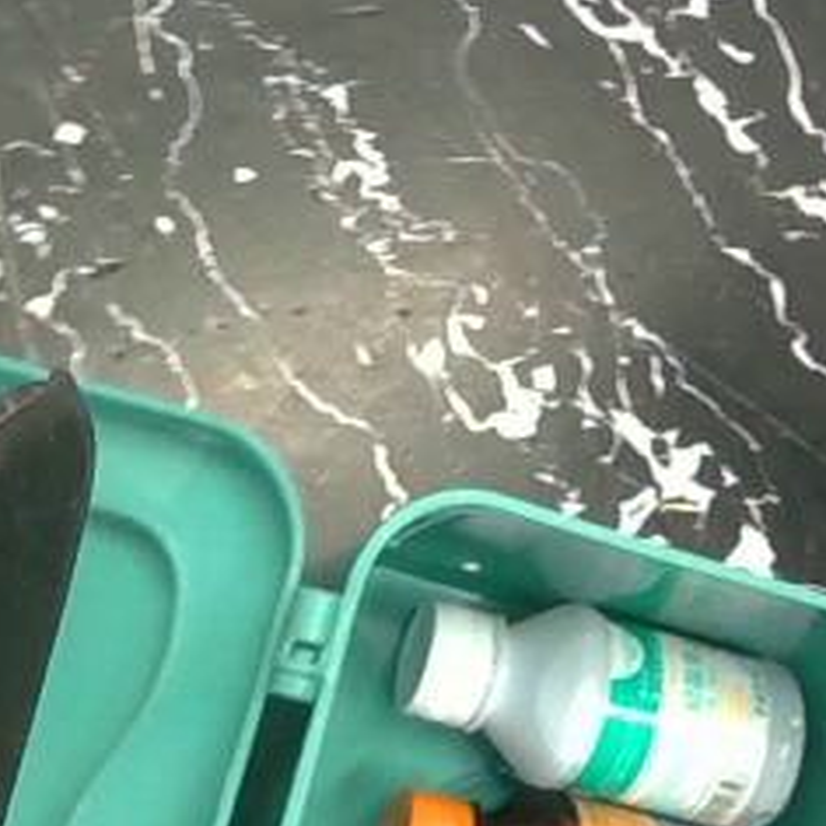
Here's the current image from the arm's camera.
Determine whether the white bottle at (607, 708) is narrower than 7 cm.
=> Yes
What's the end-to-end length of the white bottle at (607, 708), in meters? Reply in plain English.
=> The length of the white bottle at (607, 708) is about 0.105 m.
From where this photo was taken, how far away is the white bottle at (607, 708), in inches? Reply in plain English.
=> The white bottle at (607, 708) has a depth from the camera of 13.1 in.
